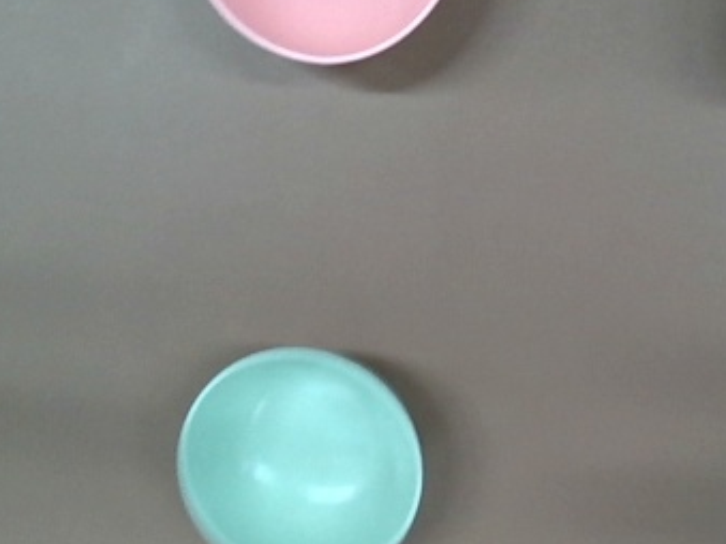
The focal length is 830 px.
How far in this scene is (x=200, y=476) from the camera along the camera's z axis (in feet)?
1.59

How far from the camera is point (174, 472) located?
0.53 meters

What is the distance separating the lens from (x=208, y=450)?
48.8cm

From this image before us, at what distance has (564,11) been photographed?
1.453 ft

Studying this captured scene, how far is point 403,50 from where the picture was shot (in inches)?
18.19

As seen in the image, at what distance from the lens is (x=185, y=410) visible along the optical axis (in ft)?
1.71

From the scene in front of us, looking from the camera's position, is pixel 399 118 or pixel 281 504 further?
pixel 281 504

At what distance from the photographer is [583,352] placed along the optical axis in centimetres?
46.6

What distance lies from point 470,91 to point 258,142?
0.12 meters

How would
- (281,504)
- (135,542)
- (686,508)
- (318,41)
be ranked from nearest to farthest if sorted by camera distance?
(318,41) → (686,508) → (281,504) → (135,542)

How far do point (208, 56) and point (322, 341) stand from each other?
0.561 ft

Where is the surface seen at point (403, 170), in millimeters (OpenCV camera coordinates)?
(24, -56, 472)

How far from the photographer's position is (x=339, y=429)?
49.9 cm

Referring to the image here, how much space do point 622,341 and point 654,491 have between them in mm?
95

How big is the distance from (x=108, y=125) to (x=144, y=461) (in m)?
0.20

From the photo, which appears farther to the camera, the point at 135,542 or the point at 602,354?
the point at 135,542

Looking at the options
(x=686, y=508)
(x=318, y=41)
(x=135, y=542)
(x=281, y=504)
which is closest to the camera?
(x=318, y=41)

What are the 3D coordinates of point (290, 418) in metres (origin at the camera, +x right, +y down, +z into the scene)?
(-0.043, 0.089, 0.503)

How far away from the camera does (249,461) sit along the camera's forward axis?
503mm

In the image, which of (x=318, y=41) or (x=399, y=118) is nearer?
(x=318, y=41)

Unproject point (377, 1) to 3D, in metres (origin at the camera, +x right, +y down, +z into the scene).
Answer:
(0.009, -0.141, 0.448)

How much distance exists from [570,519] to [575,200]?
19.2 centimetres

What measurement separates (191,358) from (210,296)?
1.61 inches
